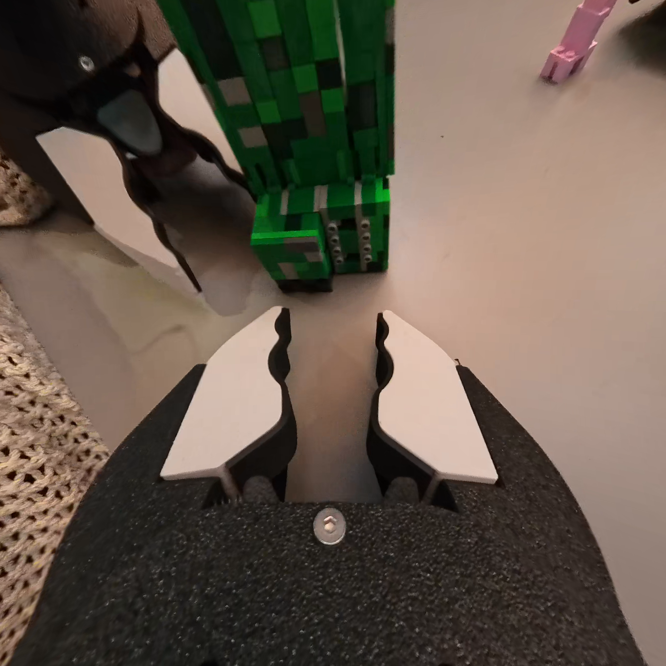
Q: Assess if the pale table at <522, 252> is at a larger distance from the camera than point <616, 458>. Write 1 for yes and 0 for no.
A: 1
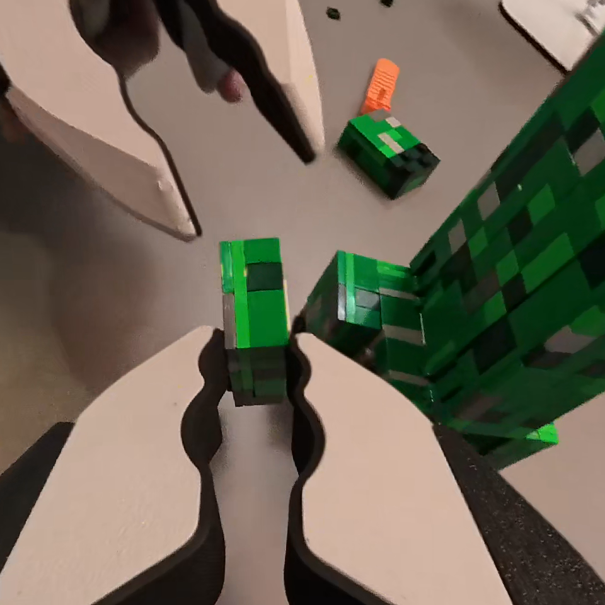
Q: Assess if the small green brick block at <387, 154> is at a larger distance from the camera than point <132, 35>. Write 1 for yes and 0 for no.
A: 1
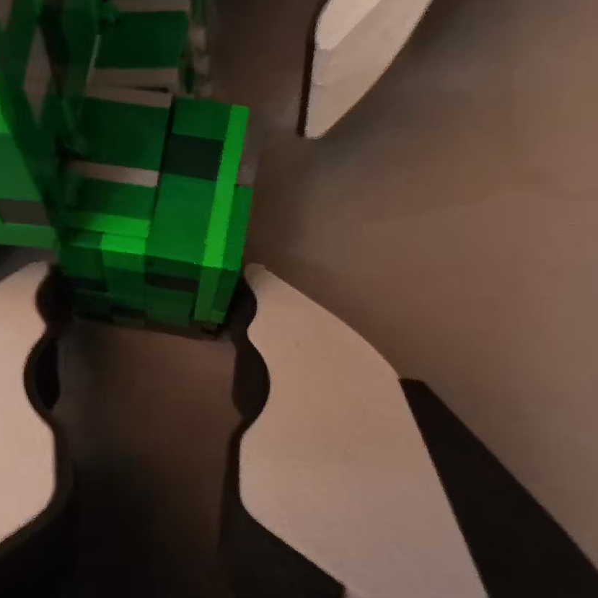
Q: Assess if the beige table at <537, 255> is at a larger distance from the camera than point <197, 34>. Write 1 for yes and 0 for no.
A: 1
